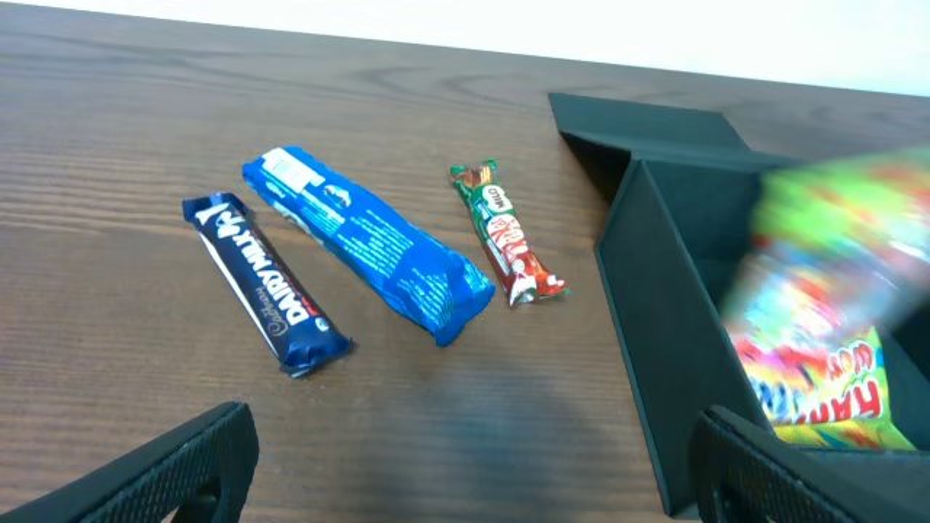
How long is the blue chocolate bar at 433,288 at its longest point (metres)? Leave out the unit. 0.166
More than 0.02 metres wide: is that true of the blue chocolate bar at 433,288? Yes
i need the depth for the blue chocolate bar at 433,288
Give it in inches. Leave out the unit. 10.1
